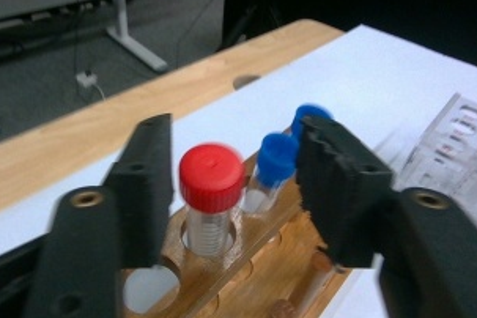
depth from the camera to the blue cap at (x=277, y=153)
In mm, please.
128 millimetres
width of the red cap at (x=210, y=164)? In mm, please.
19 millimetres
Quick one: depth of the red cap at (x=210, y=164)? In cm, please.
10.6 centimetres
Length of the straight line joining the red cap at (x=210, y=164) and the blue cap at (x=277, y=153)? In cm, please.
3.4 centimetres
